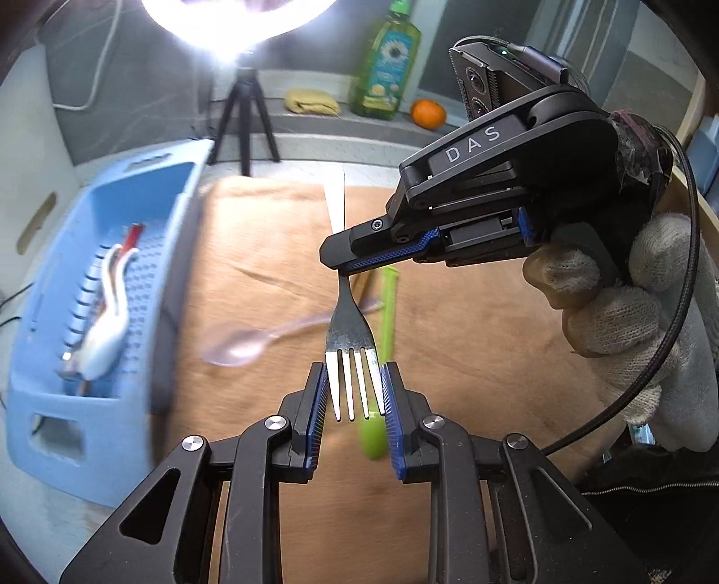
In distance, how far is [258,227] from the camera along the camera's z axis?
26.5 centimetres

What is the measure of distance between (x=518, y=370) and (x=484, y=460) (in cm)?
20.4

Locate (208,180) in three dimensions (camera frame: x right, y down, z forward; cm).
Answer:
(-23.2, -18.7, 36.7)

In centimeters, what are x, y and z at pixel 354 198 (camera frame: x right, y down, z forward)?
(0.0, -12.4, 32.9)

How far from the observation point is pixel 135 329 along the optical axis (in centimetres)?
20.0

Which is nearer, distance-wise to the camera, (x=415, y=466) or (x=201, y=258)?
(x=415, y=466)

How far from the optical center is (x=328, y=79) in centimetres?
42.8

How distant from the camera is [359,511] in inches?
5.46

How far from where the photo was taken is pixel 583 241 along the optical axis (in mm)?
74

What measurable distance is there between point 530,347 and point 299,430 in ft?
0.866

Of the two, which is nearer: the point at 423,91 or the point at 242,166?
the point at 242,166

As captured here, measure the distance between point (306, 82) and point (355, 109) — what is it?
0.423 feet

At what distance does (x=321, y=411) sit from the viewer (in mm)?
93

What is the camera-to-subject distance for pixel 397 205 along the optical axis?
0.103 m

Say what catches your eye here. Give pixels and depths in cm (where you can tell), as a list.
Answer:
- pale blue slotted plastic basket [179,189]
- worn metal fork [348,332]: 13.7 cm
- white-handled utensil [106,328]
- clear plastic spoon [243,343]
- tan cloth mat [472,323]: 24.9 cm

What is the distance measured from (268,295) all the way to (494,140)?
0.199 metres

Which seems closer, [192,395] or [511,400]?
[192,395]

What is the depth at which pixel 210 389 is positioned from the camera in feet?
0.545
